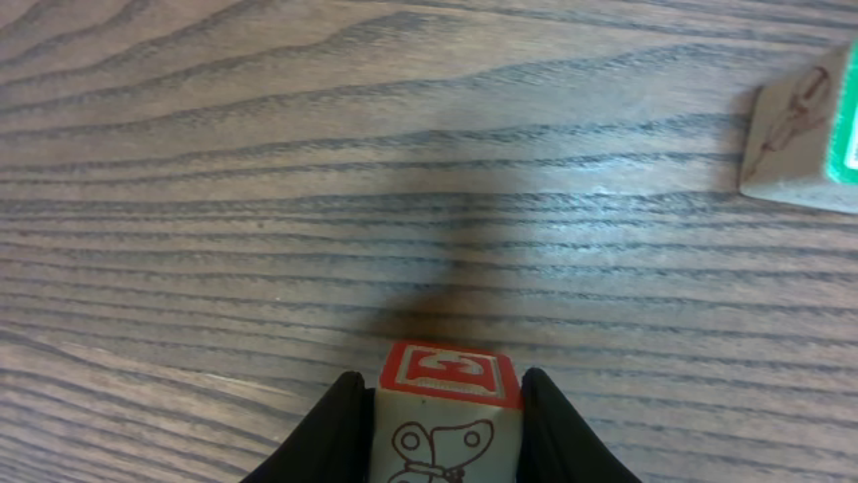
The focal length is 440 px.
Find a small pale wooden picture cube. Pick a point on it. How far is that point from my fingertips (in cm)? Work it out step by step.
Where the fingertips would meet: at (425, 396), depth ≈ 9.5 cm
Small pale wooden picture cube: at (448, 395), depth ≈ 8.1 cm
Ahead = object depth − fingertip depth = 8.1 − 9.5 = -1.4 cm
Right of the fingertips ≈ 0.4 cm
Down from the fingertips ≈ -0.5 cm
Total distance = √(ahead² + right² + down²) = √((-1.4)² + 0.4² + (-0.5)²) = 1.5 cm
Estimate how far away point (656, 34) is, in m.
0.119
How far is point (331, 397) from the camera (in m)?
0.078
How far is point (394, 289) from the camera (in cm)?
12.9
